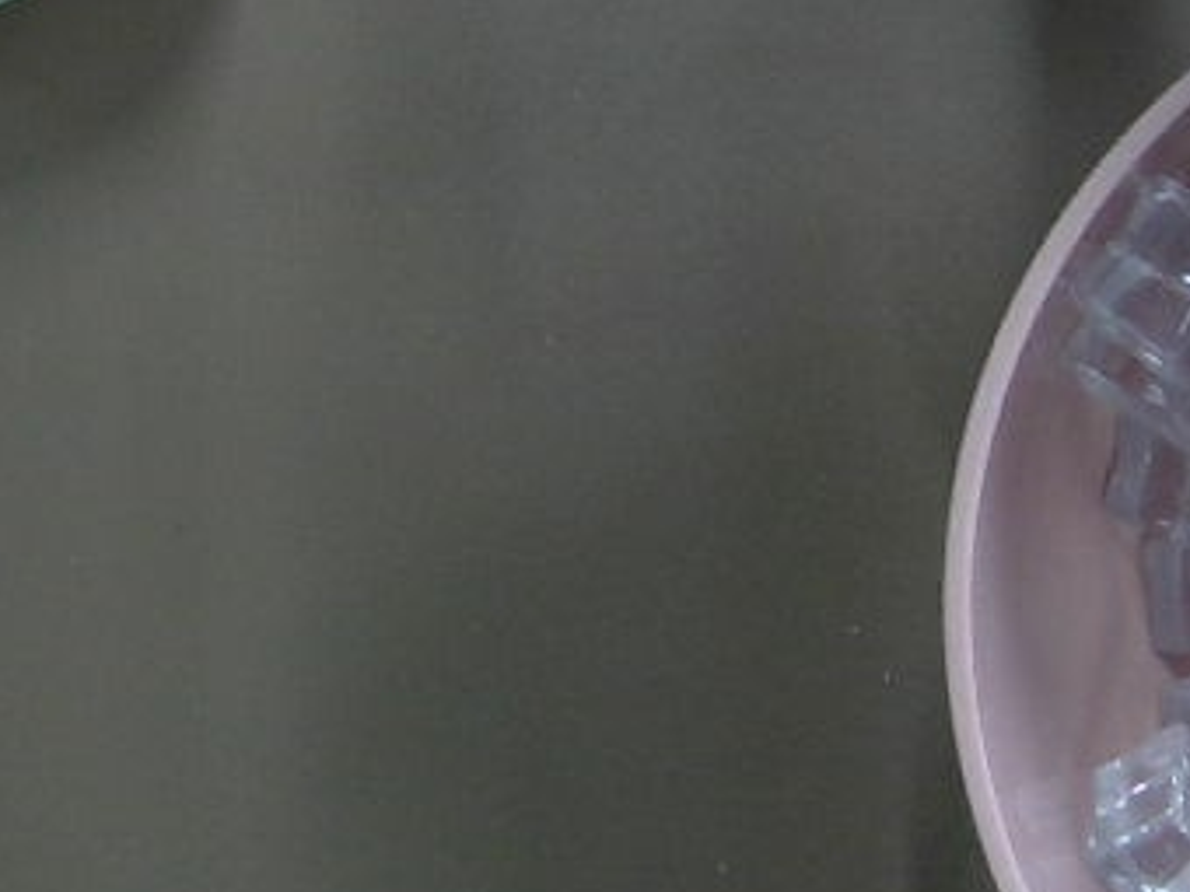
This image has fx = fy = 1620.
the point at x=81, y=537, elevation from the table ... 0 in
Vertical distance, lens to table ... 13 in
